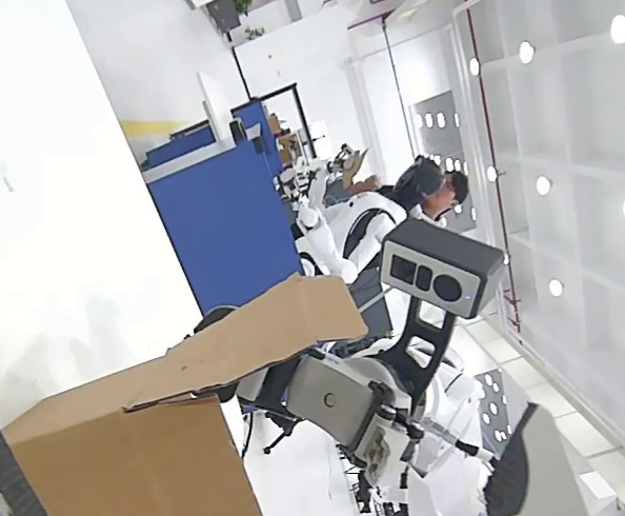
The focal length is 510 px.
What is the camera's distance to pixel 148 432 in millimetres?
191

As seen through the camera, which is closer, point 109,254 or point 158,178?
point 109,254

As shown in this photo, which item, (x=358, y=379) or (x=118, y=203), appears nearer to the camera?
(x=358, y=379)

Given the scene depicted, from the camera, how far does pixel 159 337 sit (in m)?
0.479

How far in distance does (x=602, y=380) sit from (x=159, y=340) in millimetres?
7048

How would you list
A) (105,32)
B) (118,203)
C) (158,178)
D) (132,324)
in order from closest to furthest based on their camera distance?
(132,324) < (118,203) < (158,178) < (105,32)

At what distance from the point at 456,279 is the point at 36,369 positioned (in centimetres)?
24.1

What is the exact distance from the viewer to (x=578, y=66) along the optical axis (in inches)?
236.19

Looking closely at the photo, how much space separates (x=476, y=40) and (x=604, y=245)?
10.091 ft

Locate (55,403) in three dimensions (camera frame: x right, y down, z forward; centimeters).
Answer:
(-12.9, 7.0, 23.4)

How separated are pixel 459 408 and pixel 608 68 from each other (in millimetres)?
6257

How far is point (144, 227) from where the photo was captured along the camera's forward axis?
1.839ft

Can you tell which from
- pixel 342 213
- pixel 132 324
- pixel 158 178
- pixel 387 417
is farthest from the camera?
pixel 342 213

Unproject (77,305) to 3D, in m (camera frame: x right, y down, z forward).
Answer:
(-0.165, 0.031, 0.343)

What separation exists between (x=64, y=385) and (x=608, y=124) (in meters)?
6.484

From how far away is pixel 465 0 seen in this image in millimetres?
7393

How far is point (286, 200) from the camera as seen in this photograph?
2.327 metres

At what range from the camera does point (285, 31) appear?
22.772ft

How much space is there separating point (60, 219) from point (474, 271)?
11.31 inches

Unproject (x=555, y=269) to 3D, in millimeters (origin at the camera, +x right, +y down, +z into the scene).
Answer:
(3100, 156, 6877)

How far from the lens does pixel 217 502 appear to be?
7.88 inches

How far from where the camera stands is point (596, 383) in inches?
250.82

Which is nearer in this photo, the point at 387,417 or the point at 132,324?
the point at 387,417
